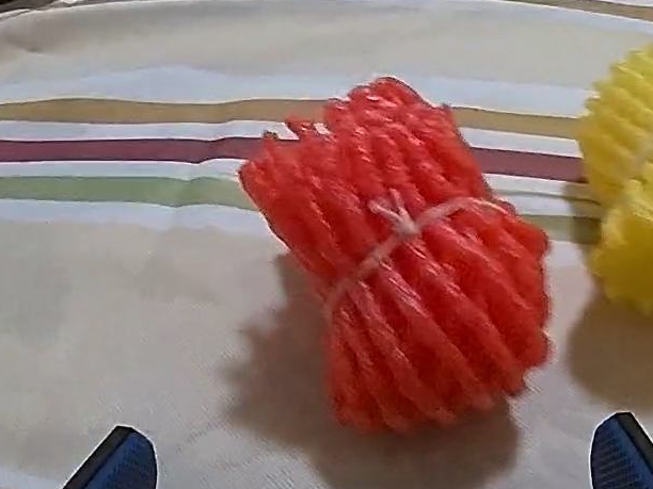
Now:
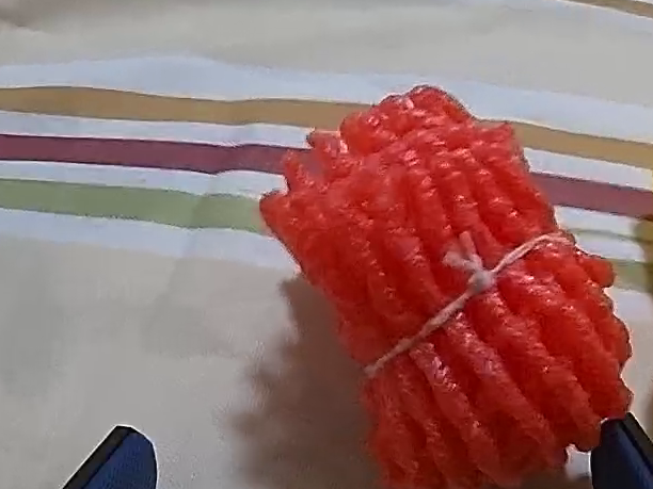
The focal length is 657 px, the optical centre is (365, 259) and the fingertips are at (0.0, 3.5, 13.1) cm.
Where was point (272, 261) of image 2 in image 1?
[245, 228]
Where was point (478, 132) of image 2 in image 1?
[415, 110]
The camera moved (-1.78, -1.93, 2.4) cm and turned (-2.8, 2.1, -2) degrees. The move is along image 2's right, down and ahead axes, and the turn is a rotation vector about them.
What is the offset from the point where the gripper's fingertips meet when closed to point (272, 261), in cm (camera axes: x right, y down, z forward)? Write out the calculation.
Match in image 1: (245, 228)
Lens distortion: small
Corrected for the turn = (245, 228) rotated by (2.8, -2.1, 2) degrees = (221, 191)
Disparity in y = 191 − 261 = -70 px
Pixels from centre = 191 − 259 = -68 px
Depth = (focal length × move down − pixels from centre × move ahead) ÷ disparity = (657 × (-1.93) − (-68) × 2.4) ÷ (-70) = (-1268.01 − (-163.2)) ÷ (-70) = -1104.81 ÷ (-70) = 15.8 cm
Right of the camera = (x − centre x) × depth ÷ focal length = (272 − 365) × 15.8 ÷ 657 = -2.2 cm
Down from the camera = (y − centre y) × depth ÷ focal length = (261 − 259) × 15.8 ÷ 657 = 0.0 cm
Offset = (right, down, depth) − fingertips = (-2.2, 0.0, 15.8) − (0.0, 3.5, 13.1) = (-2.2, -3.5, 2.7) cm
Between the fingers? no
